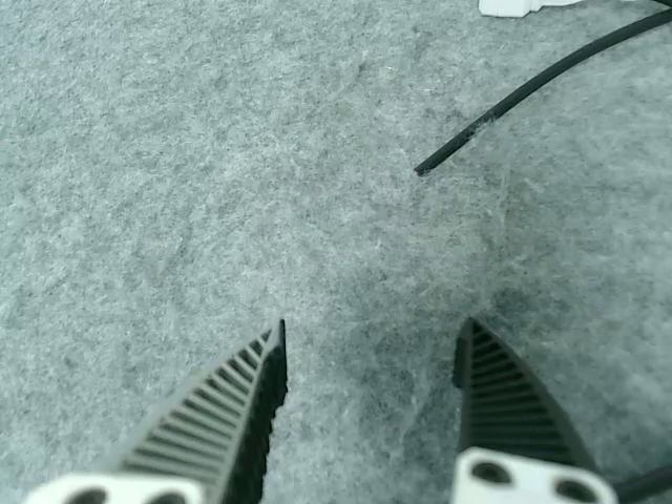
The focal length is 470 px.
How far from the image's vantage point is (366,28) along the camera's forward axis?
0.723 feet

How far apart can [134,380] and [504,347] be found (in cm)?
14.1

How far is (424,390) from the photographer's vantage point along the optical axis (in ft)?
0.521

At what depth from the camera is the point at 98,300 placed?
0.201 metres

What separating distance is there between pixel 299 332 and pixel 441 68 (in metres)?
0.126

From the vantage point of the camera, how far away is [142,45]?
0.824ft

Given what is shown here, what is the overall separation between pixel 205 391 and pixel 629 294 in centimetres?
13.6

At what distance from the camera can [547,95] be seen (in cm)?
18.7

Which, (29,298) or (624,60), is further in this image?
(29,298)

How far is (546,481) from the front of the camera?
0.072m

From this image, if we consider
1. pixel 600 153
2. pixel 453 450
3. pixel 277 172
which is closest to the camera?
pixel 453 450

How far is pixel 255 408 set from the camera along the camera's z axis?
9.5 cm

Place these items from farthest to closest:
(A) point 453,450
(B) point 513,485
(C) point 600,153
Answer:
(C) point 600,153 > (A) point 453,450 > (B) point 513,485

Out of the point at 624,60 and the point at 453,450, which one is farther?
the point at 624,60

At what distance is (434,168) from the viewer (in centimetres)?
18.6

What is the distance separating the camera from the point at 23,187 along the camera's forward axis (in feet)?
0.772

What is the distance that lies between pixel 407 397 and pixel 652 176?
115 mm

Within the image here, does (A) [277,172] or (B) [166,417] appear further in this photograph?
(A) [277,172]

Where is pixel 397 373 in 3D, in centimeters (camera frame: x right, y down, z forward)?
(2.1, 4.1, 16.3)

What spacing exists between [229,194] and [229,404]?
12.6 centimetres

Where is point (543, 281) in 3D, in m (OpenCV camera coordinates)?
(0.071, 0.010, 0.162)

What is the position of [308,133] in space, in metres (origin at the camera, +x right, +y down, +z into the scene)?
(-0.012, -0.052, 0.207)
